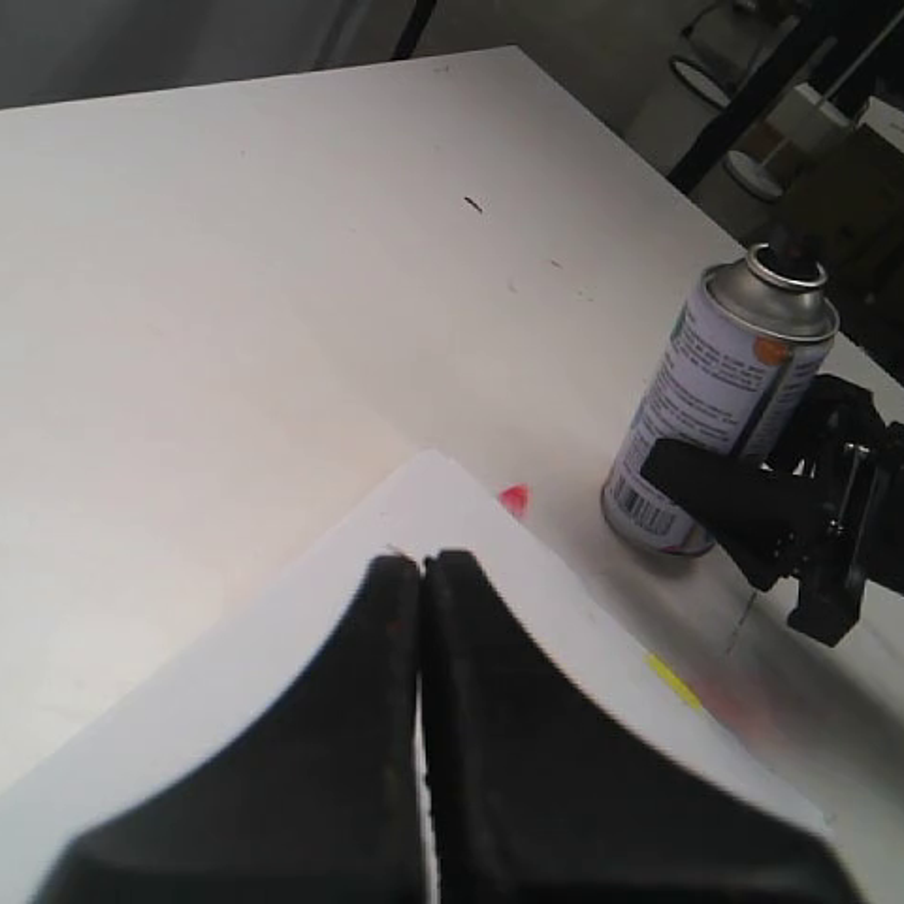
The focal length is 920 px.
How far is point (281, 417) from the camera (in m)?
0.395
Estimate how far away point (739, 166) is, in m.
3.585
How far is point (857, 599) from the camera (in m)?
0.348
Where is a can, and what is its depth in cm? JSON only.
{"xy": [718, 405], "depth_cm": 37.2}
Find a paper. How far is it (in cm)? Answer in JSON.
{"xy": [151, 754], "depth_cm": 27.5}
